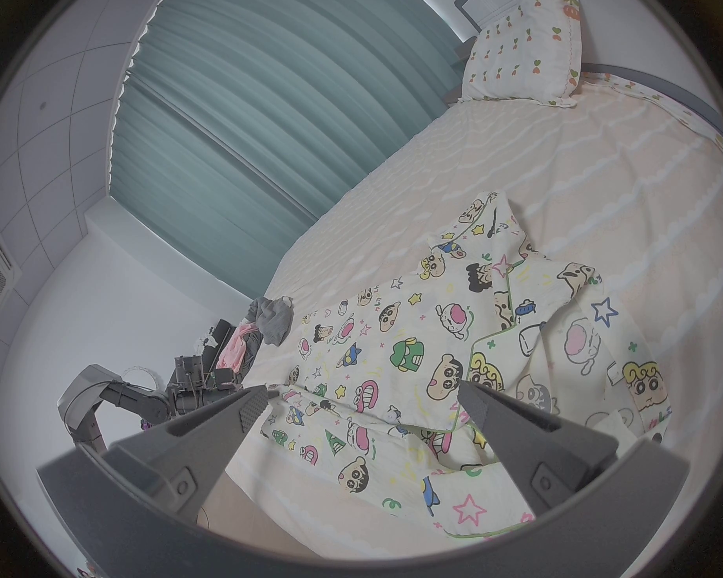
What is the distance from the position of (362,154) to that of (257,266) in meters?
1.635

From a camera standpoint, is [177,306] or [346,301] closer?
[346,301]

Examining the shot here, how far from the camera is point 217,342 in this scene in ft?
6.673

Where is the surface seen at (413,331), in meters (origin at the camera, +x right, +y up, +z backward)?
(0.072, -0.059, -0.271)

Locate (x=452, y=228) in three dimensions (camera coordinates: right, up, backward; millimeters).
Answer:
(159, 105, -327)

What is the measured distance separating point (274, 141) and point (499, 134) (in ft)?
4.791

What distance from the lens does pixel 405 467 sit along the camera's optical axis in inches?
6.32

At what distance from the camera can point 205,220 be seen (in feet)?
5.570

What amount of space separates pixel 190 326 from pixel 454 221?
112.35 inches

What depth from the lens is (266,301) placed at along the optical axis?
0.804m

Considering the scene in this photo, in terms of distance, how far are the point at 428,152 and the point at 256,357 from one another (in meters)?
1.007

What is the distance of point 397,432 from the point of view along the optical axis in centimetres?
19.1

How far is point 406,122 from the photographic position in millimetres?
1086

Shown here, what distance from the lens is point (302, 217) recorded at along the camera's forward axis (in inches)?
65.39

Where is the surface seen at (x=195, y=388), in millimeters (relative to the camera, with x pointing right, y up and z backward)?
(-310, -187, -290)

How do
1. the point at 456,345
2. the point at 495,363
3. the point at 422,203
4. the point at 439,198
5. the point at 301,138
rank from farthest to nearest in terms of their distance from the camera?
the point at 301,138 → the point at 422,203 → the point at 439,198 → the point at 456,345 → the point at 495,363

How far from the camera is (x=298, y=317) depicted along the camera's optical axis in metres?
0.629

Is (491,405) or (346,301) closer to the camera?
(491,405)

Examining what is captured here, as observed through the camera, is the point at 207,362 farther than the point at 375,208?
Yes

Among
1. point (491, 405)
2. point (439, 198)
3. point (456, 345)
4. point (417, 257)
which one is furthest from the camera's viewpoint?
point (439, 198)

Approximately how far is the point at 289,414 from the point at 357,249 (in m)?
0.443

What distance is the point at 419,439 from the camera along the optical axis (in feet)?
0.561

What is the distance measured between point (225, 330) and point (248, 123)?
86.47 inches
